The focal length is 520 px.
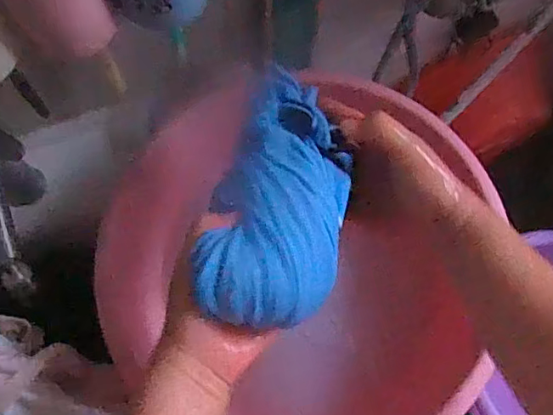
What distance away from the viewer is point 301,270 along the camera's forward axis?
0.34 metres

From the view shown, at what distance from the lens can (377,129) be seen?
37.6 centimetres

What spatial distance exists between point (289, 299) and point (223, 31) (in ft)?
1.14

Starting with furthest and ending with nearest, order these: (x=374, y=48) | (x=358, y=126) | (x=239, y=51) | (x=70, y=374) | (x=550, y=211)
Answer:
1. (x=550, y=211)
2. (x=374, y=48)
3. (x=239, y=51)
4. (x=70, y=374)
5. (x=358, y=126)

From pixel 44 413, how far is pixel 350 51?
53.4cm

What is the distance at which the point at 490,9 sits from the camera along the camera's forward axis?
751 millimetres

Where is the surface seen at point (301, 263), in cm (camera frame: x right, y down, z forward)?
(1.6, 3.6, 33.5)

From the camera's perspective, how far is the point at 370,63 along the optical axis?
2.214ft

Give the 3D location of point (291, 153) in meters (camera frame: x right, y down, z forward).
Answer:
(0.011, -0.038, 0.366)

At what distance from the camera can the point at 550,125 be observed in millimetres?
1091

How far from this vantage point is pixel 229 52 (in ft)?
1.88

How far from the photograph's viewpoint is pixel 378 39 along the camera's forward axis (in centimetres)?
66.1

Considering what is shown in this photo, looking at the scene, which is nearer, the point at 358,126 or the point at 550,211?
the point at 358,126

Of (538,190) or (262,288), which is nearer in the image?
(262,288)

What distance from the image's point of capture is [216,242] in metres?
0.33

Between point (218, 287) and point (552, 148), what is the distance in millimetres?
1010

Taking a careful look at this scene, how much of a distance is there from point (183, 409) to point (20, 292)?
25.2 cm

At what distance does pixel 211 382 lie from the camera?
34.0cm

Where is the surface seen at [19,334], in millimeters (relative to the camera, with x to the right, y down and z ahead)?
(-229, 113, 467)

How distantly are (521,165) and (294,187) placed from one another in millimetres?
983

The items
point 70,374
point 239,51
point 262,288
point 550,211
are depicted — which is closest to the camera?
point 262,288

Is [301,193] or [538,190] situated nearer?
[301,193]

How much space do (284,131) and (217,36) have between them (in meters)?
0.24
